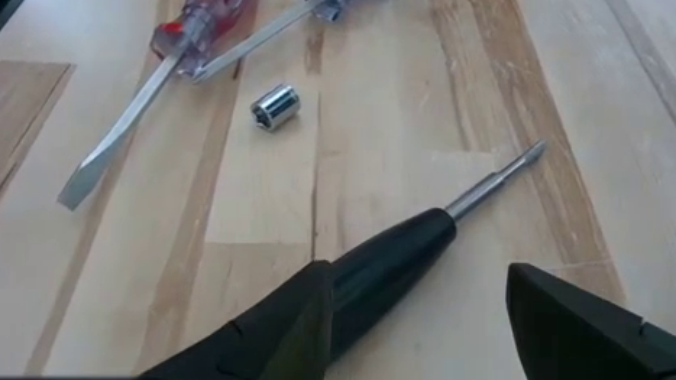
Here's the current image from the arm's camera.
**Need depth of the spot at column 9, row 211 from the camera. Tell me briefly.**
Approximately 208 mm.

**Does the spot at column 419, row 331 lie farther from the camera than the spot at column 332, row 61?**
no

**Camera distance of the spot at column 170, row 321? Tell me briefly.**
Around 179 mm.

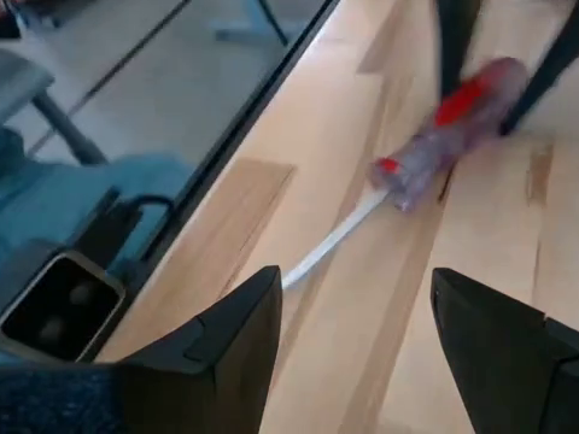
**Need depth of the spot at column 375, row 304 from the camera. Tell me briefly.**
Approximately 171 mm.

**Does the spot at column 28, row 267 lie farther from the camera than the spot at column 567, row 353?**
yes

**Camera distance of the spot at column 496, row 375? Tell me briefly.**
Around 71 mm.

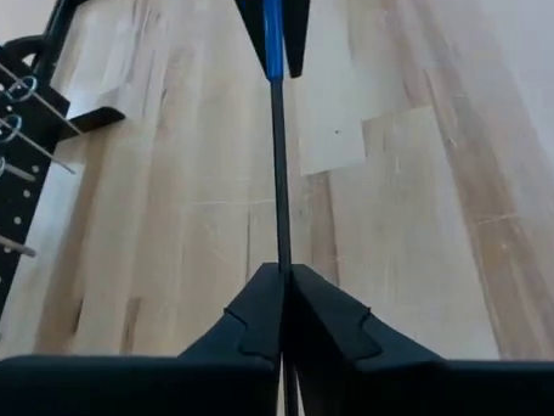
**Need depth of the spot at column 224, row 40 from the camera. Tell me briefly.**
Approximately 367 mm.

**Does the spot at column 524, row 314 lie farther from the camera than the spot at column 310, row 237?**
no

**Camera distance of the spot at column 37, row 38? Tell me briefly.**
Around 483 mm.

